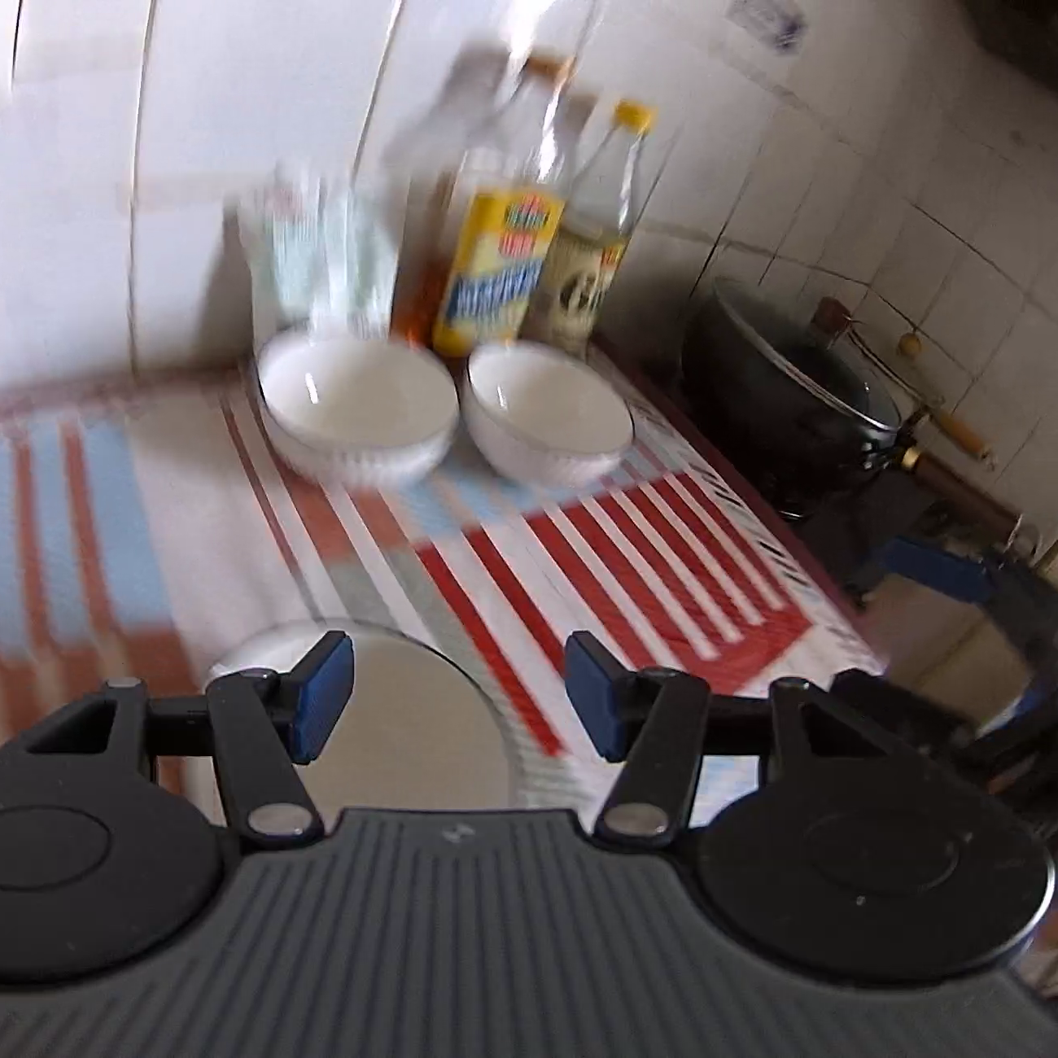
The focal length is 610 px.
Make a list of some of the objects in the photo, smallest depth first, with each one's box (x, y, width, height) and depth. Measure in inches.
1. clear plastic bag: [239, 170, 158, 179], 14.4 in
2. bottle with yellow label: [432, 52, 138, 308], 14.4 in
3. white bowl: [258, 334, 201, 153], 14.6 in
4. glass bottle yellow cap: [614, 98, 41, 36], 14.7 in
5. white bowl: [462, 343, 172, 145], 16.7 in
6. white plate: [467, 343, 167, 114], 16.7 in
7. bottle with yellow label: [522, 99, 132, 257], 17.3 in
8. black wok: [681, 280, 340, 262], 18.9 in

